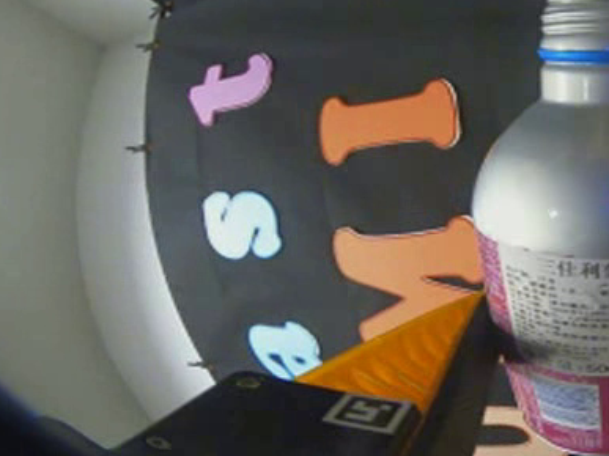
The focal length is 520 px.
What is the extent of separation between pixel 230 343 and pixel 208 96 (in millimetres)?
684

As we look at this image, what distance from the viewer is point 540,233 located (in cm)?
9.4

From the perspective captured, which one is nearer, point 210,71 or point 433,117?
point 433,117

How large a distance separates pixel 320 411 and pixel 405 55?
990mm

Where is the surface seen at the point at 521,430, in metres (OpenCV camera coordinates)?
(0.366, 0.482, 0.913)

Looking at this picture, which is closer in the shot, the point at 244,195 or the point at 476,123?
the point at 476,123

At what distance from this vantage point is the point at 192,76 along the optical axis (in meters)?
1.317

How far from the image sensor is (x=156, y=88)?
1.423m

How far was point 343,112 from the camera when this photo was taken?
3.462ft

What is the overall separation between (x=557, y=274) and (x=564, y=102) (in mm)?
42

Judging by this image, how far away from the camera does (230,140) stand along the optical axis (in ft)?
4.078

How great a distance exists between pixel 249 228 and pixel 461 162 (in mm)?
542

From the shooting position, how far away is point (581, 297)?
0.309 feet

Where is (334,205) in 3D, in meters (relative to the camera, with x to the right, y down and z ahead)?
(0.065, -0.055, 1.087)

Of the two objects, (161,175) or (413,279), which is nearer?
(413,279)

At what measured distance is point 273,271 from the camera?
3.929 feet

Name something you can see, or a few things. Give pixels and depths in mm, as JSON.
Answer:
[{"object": "bottle", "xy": [601, 238], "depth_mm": 86}]

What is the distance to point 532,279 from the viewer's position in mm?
101
